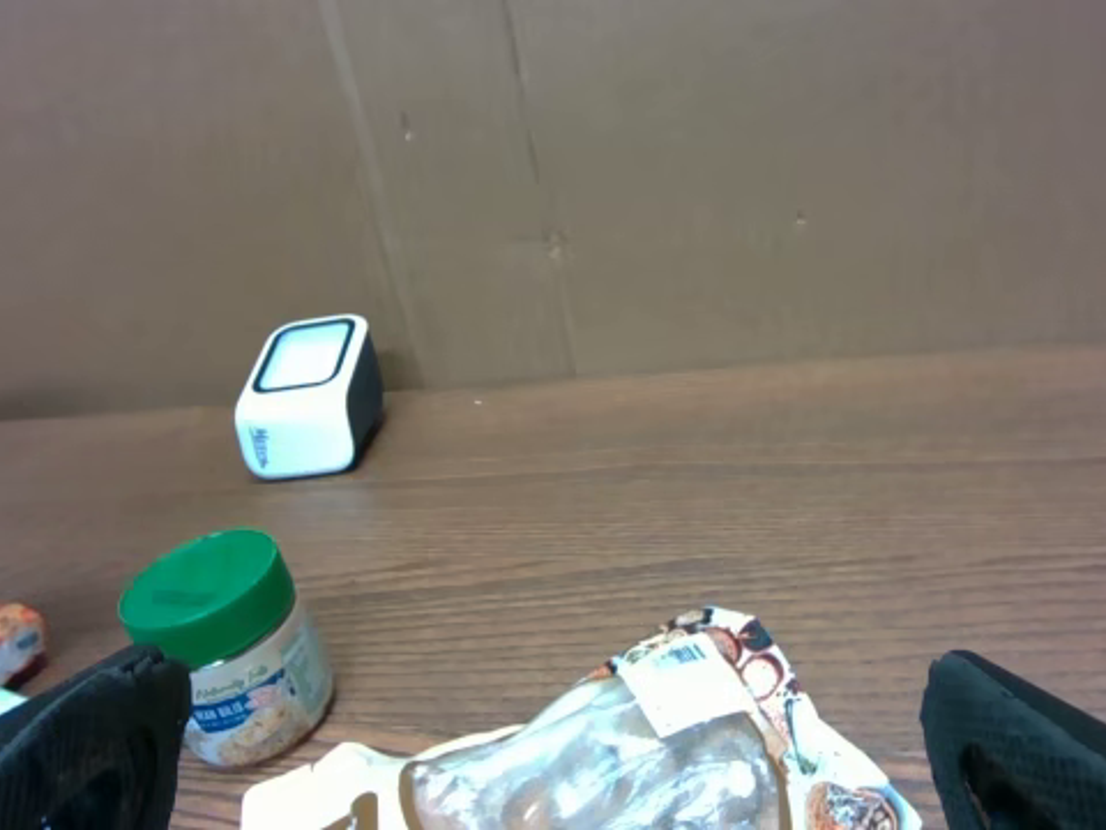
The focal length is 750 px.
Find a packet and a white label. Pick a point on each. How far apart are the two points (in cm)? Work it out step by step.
Packet: at (685, 741), depth ≈ 26.1 cm
White label: at (685, 683), depth ≈ 28.3 cm
Gap across the image ≈ 1.3 cm
Depth gap = 28.3 - 26.1 = 2.2 cm
Straight-line distance = √(gap across the image² + depth gap²) = √(1.3² + 2.2²) = 2.6 cm
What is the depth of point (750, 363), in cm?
61.3
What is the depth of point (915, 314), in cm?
56.6
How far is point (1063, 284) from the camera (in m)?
0.53
